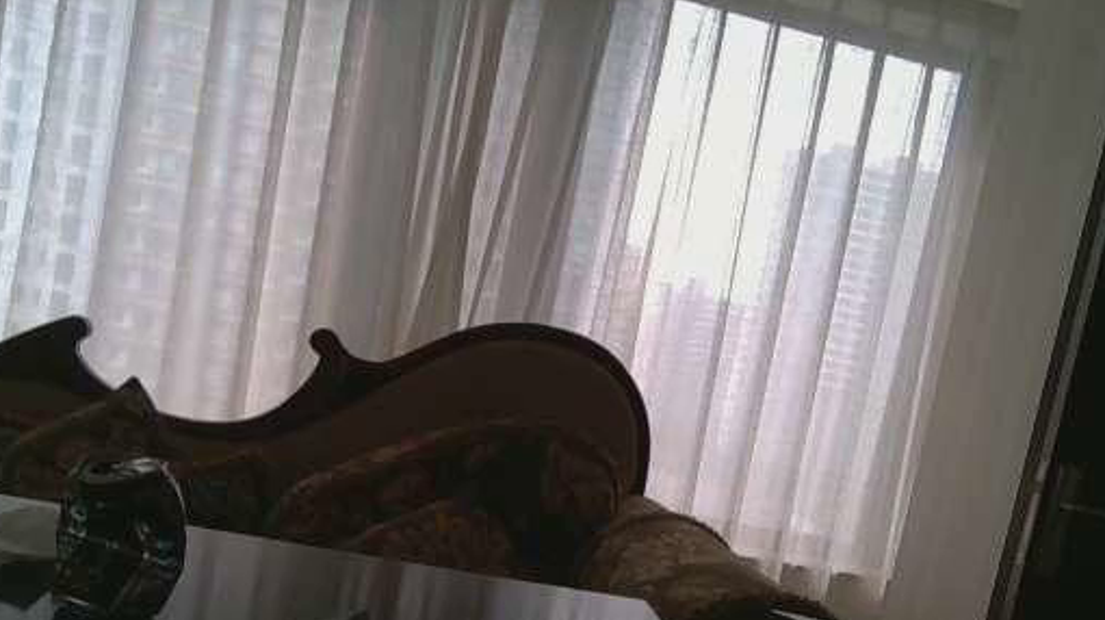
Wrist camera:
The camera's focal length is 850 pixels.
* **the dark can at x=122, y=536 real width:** 3.0 inches
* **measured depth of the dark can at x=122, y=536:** 20.1 inches
